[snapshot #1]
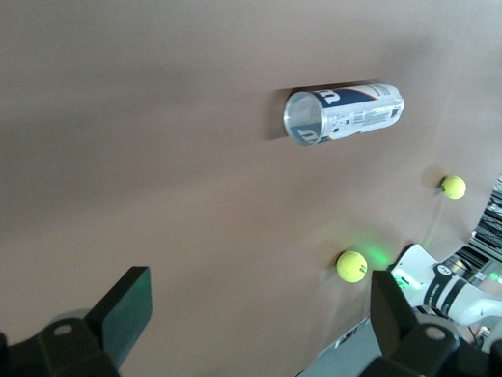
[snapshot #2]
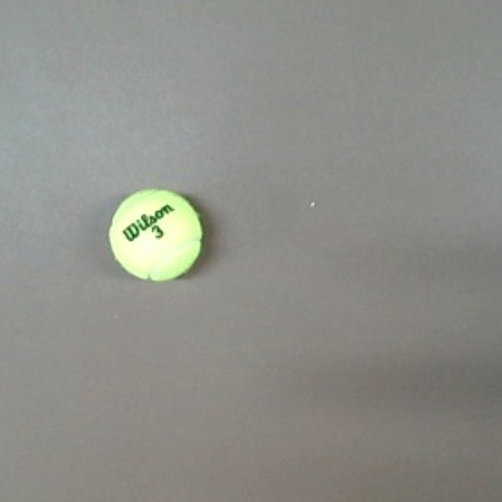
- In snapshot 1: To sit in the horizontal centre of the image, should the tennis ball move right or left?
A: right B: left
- B
